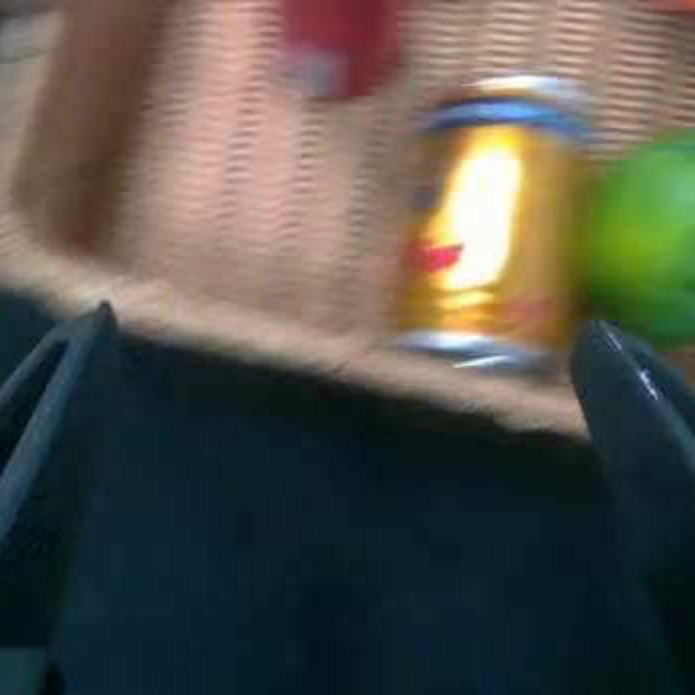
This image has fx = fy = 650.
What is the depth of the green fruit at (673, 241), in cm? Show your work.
Physical span ~ 7.2 cm
Endpoints: (655, 138), (692, 342)
Span in the image = sqrt((692 - 655)**2 + (342 - 138)**2) = 207 px
Distance from the camera = focal length * physical span / span in the image = 650 * 7.2 / 207 = 22.6 cm
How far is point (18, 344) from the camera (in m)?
0.27
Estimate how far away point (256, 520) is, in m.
0.27
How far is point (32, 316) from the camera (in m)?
0.27
